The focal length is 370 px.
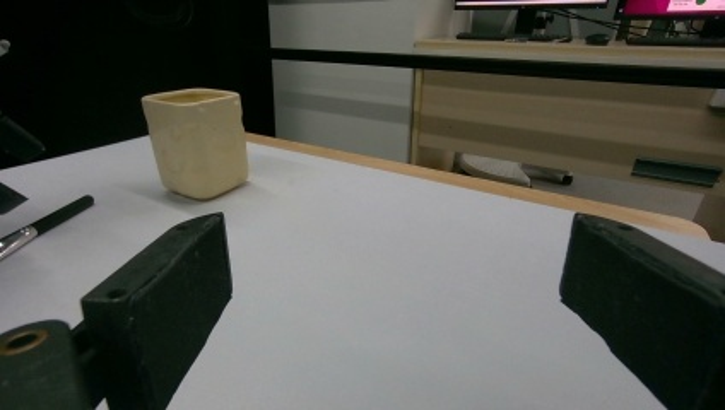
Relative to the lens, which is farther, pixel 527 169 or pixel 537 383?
pixel 527 169

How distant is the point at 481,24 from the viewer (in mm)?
1968

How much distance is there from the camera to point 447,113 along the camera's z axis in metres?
1.50

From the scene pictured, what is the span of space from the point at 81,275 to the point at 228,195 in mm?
170

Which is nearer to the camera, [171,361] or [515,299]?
[171,361]

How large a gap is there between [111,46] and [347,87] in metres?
0.88

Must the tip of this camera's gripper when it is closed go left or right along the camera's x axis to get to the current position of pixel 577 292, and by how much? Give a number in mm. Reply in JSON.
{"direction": "right", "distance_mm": 42}

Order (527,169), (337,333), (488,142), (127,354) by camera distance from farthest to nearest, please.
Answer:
(527,169) → (488,142) → (337,333) → (127,354)

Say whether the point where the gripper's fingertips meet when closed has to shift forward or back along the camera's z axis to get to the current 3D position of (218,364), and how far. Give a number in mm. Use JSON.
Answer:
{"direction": "forward", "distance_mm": 105}

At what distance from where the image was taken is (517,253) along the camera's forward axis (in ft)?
1.06

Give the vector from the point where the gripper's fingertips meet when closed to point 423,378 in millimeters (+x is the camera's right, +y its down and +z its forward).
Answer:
(26, 91, 96)

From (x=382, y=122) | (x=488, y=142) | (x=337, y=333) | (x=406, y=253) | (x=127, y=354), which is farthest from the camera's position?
(x=382, y=122)

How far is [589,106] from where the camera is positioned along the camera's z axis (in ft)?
4.07

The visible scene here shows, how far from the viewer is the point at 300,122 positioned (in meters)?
1.83

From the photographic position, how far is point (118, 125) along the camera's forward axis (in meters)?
1.08

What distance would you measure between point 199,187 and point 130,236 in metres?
0.08

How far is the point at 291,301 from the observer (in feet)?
0.88

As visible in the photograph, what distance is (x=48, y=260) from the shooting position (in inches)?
12.28

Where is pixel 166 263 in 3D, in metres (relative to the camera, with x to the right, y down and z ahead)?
(-0.037, 0.011, 0.070)

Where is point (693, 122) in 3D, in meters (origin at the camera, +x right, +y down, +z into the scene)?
(0.996, -0.248, 1.109)

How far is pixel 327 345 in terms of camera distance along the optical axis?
23.0 centimetres

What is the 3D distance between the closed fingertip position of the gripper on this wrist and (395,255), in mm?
214

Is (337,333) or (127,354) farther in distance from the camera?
(337,333)

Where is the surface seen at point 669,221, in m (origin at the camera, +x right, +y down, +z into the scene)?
(0.357, 0.019, 0.428)

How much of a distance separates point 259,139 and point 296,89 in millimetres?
1147

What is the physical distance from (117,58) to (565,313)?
1241 millimetres

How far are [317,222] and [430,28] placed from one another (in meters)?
1.40
